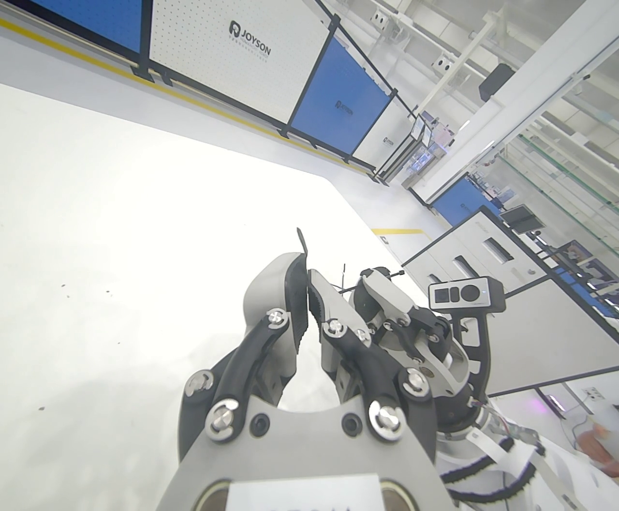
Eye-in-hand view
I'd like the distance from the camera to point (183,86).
165.3 cm or so.
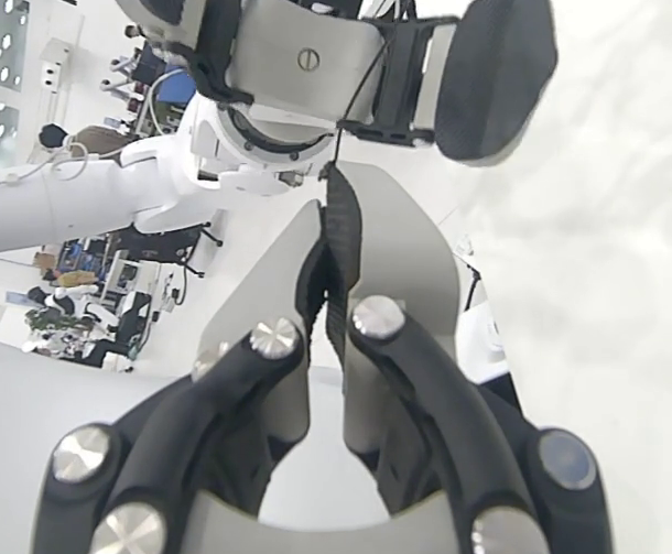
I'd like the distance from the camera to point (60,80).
493.4 cm or so.
